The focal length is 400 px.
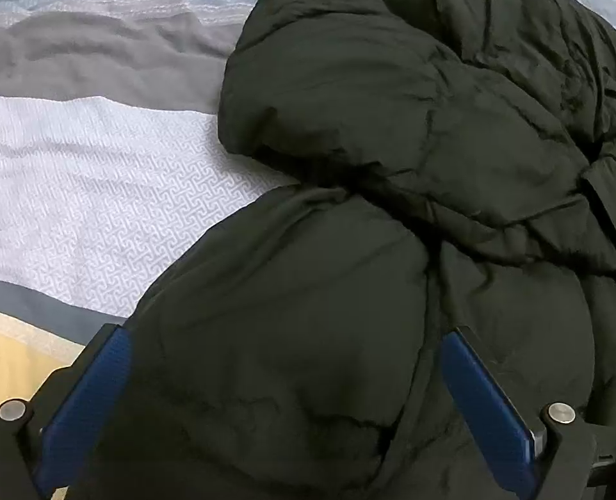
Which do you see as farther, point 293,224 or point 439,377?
point 293,224

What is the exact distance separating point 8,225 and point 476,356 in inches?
11.63

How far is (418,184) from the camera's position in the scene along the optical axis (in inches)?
7.41

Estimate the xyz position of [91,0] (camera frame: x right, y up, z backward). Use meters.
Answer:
(-0.262, 0.299, -0.352)

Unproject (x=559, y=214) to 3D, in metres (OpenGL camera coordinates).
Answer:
(0.141, 0.017, -0.187)

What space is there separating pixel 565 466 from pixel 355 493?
11.2 cm

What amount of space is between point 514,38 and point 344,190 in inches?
8.39

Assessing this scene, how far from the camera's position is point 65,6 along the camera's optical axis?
34.3cm

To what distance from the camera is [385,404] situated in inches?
6.22

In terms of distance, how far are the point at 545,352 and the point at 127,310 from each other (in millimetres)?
234

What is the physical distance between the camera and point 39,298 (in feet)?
0.686

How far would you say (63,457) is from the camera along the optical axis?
0.207 feet

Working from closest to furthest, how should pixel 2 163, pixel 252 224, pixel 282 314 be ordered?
pixel 282 314 < pixel 252 224 < pixel 2 163

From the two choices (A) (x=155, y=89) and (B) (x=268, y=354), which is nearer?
(B) (x=268, y=354)

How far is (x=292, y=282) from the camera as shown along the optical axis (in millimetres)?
180

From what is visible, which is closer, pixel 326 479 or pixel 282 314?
pixel 326 479

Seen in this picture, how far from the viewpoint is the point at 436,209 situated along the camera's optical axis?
7.54 inches

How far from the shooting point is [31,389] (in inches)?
7.28

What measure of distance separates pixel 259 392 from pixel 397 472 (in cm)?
7.0

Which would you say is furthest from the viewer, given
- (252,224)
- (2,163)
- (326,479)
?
(2,163)

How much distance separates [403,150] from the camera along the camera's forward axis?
0.190 meters

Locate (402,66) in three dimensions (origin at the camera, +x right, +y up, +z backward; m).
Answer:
(0.058, 0.108, -0.211)

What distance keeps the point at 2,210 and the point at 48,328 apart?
0.106 metres
